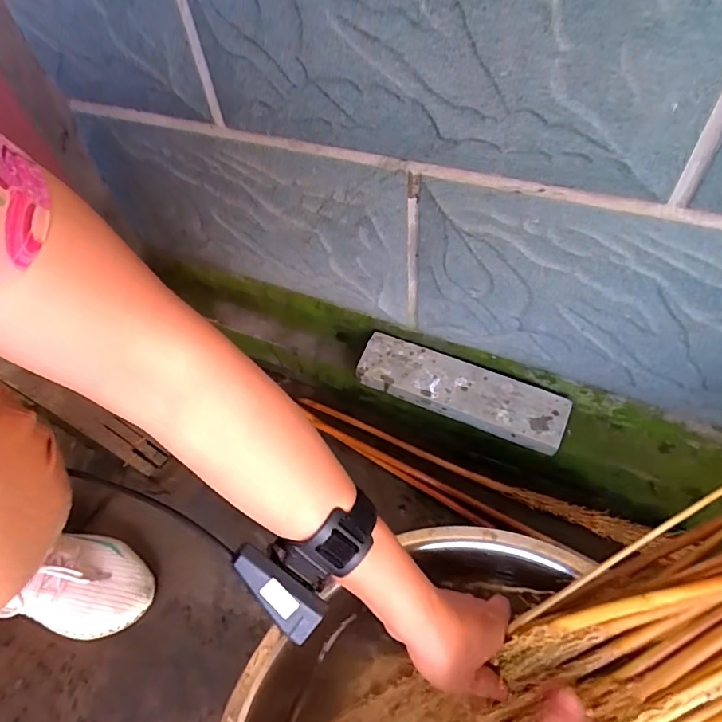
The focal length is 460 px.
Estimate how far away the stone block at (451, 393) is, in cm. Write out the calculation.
Opposite edges: (363, 351), (565, 429)
True size ~ 25.5 cm
Size in pixels = sqrt((565 - 363)**2 + (429 - 351)**2) = 217 px
Distance = focal length * true size / size in pixels = 460 * 25.5 / 217 = 54.1 cm
